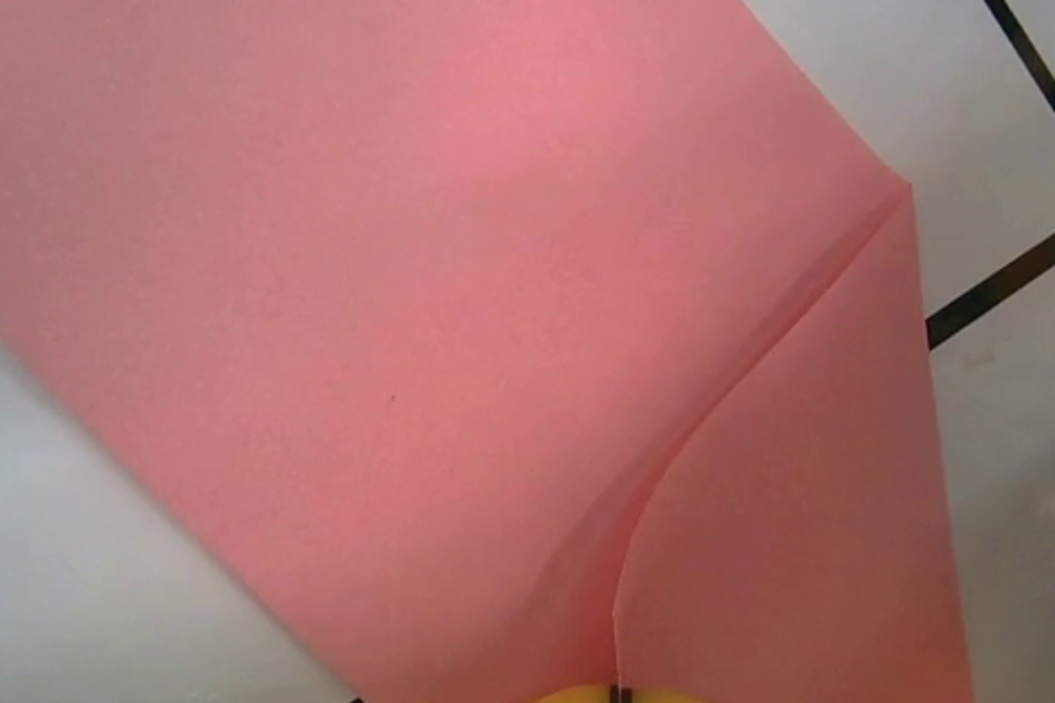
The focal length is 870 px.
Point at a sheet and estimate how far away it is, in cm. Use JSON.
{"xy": [569, 280], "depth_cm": 10.6}
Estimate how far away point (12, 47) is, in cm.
9.3
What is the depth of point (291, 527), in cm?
9.2
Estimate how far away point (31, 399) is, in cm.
8.7
